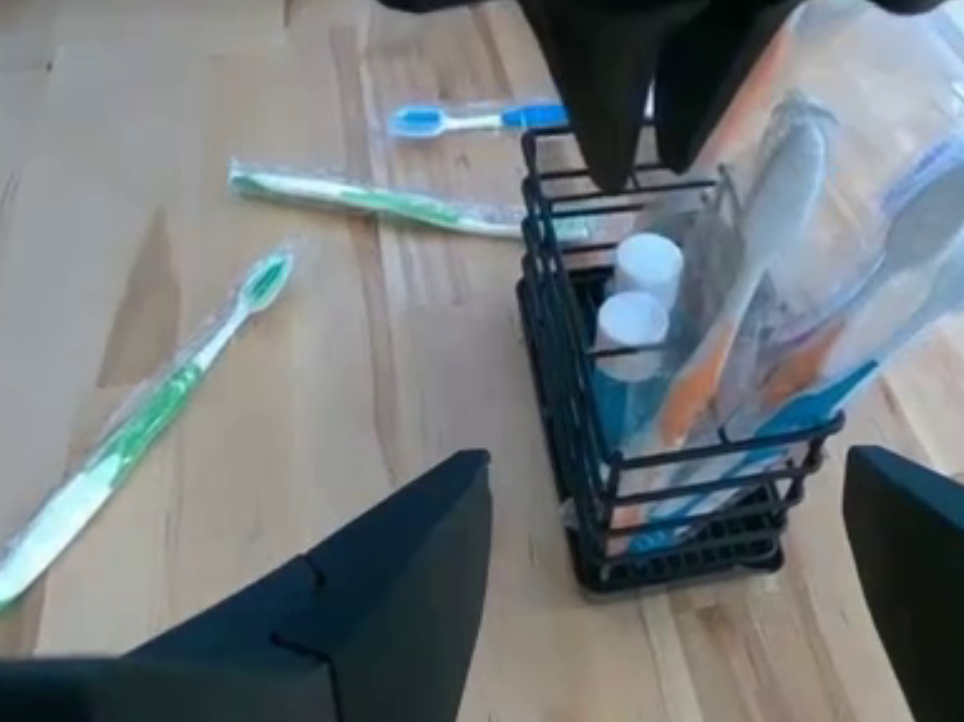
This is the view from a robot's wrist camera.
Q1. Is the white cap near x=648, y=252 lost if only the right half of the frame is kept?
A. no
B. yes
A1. A.

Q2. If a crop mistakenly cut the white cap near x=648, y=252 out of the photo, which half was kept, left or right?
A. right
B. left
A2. B.

